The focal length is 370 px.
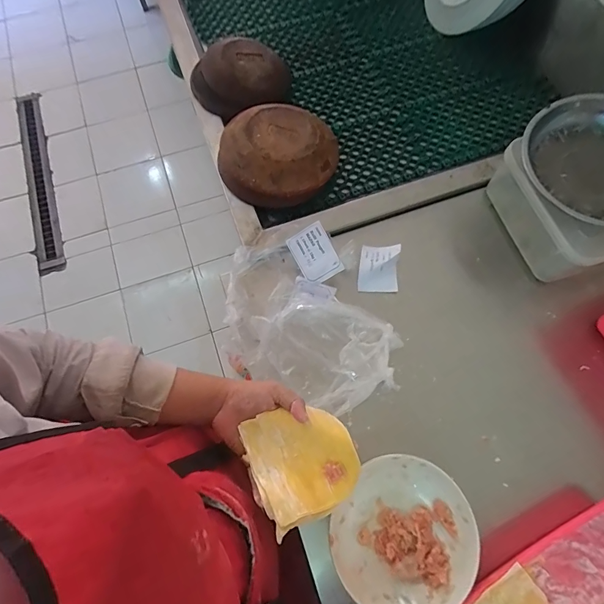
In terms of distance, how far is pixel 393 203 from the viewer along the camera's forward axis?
24.64 inches

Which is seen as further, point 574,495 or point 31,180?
point 31,180

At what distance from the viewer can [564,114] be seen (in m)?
0.526

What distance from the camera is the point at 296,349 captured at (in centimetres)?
51.7

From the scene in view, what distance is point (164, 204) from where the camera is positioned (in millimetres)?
1805

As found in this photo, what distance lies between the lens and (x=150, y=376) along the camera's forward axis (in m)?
0.403

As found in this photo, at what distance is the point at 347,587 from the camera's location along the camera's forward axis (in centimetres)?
41.2

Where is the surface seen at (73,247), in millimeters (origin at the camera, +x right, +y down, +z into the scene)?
(-936, -224, 1501)

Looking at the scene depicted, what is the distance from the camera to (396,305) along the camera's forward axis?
582 mm

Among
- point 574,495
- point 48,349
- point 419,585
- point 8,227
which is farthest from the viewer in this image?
point 8,227

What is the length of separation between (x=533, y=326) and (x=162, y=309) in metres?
1.257

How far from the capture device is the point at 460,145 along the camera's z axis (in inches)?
26.60

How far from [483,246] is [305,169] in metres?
0.320

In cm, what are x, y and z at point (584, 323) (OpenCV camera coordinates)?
(43.0, 3.3, 55.8)

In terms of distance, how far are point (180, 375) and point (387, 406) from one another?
0.953ft

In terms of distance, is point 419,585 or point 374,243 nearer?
point 419,585

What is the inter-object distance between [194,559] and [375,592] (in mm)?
293

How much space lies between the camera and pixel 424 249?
0.609 m

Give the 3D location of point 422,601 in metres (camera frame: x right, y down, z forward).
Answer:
(0.138, 0.345, 0.423)

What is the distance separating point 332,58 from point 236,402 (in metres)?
0.708

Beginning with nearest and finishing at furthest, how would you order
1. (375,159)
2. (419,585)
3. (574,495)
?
(419,585) → (574,495) → (375,159)

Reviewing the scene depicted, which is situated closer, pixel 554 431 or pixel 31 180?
pixel 554 431

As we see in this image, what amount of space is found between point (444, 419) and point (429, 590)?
0.660 feet
